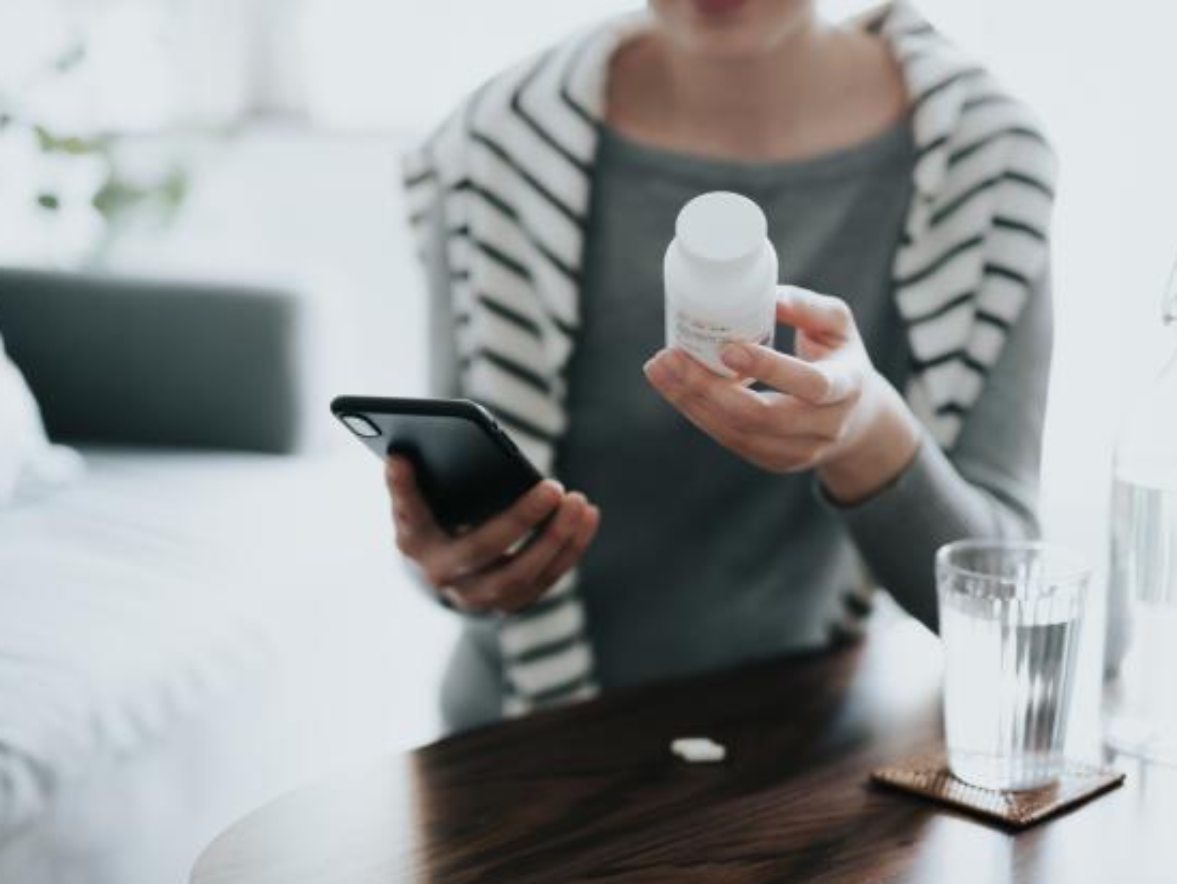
- The woven coaster at column 997, row 801 from the white pill bottle at column 719, row 277, distance? Report lengths in meters.
= 0.3
- What is the distance between the camera and the woven coaster at column 997, row 801? Report lengths in meters.
= 1.3
- I need the actual distance from the smartphone at column 444, row 453 to the glass of water at column 1008, row 657, not the on-screen one. Report lengths in meters.
= 0.4
